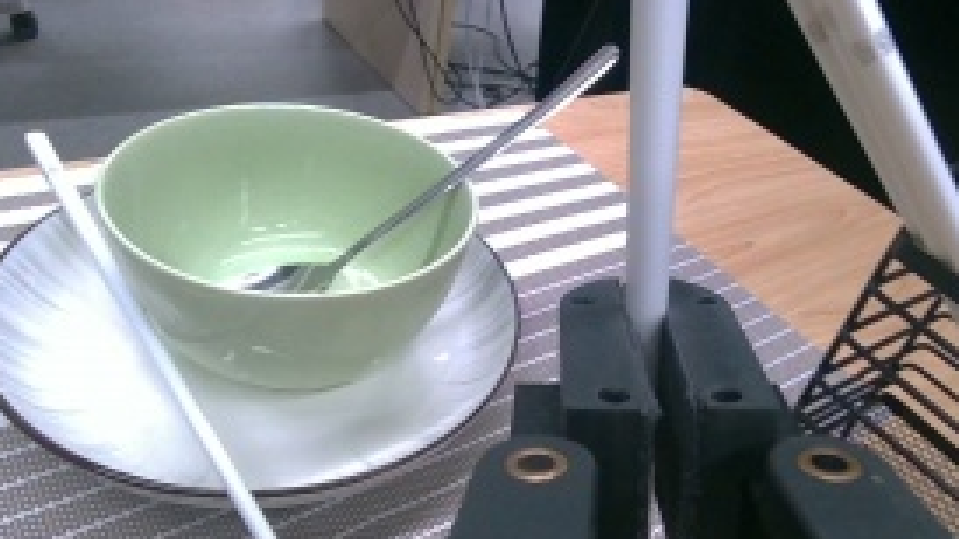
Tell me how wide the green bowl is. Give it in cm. 11.2 cm.
